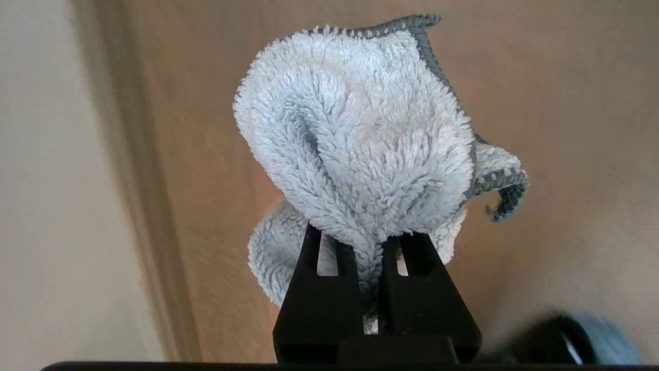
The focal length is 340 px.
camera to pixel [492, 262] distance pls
about 18.5 in
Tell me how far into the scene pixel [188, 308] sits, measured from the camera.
about 21.6 in
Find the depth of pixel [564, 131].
about 15.2 in
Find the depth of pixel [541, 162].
about 15.9 in
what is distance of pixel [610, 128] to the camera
about 14.9 in
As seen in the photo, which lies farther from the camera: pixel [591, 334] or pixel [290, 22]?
pixel [591, 334]
